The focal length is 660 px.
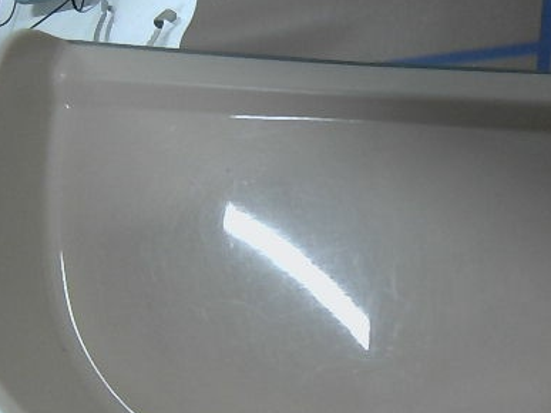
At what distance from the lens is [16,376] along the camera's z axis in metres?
0.200

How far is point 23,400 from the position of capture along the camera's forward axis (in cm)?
19.3

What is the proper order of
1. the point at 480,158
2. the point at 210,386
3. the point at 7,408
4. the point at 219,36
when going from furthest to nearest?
the point at 219,36 → the point at 480,158 → the point at 210,386 → the point at 7,408

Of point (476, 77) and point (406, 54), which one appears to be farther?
point (406, 54)

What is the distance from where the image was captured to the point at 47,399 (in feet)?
0.659

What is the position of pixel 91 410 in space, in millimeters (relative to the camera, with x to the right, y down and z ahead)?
(-57, 63, 209)

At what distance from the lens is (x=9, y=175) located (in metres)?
0.239

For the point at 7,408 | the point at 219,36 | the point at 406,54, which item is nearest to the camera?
the point at 7,408

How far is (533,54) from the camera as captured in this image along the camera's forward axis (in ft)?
1.594

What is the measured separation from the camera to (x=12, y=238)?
0.232 metres

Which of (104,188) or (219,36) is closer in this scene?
(104,188)

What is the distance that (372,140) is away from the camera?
248mm

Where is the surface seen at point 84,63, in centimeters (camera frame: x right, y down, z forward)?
(-7.2, -5.5, 26.3)

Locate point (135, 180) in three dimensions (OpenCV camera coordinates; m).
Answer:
(-0.051, -0.010, 0.251)

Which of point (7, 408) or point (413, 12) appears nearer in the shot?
point (7, 408)

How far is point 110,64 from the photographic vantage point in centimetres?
26.1

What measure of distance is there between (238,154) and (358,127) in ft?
0.151

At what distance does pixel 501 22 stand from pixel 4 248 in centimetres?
41.9

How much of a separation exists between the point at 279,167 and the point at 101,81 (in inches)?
3.02

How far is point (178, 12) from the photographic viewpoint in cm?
96.3

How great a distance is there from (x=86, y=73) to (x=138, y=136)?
0.108 feet

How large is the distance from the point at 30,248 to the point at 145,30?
820 millimetres
